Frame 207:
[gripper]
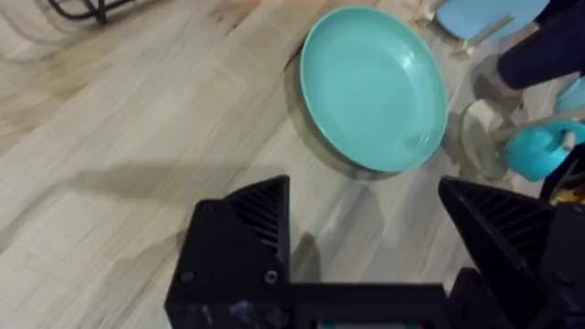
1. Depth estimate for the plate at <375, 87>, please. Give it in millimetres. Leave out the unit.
355
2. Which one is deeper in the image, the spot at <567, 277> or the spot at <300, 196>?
spot at <300, 196>
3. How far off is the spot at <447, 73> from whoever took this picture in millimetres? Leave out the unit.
410
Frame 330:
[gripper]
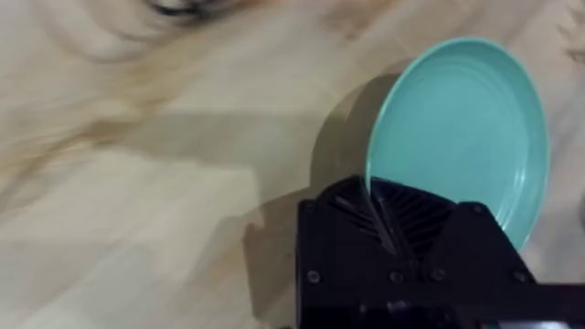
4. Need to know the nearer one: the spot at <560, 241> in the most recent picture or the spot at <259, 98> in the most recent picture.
spot at <259, 98> in the most recent picture
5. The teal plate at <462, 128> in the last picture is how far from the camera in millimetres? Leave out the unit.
220
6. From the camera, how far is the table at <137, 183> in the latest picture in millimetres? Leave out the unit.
199
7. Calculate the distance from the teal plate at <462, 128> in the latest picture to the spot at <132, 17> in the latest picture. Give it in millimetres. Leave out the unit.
222
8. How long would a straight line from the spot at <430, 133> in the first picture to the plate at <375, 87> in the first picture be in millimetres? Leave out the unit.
77
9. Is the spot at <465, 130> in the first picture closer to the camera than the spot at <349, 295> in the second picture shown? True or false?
False.
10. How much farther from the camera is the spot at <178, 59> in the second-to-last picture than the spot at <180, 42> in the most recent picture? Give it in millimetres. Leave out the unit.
75
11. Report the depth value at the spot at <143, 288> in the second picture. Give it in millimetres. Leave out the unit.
195
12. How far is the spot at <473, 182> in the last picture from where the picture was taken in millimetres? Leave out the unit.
223
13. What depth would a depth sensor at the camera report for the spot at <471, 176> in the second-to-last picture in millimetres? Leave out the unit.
390
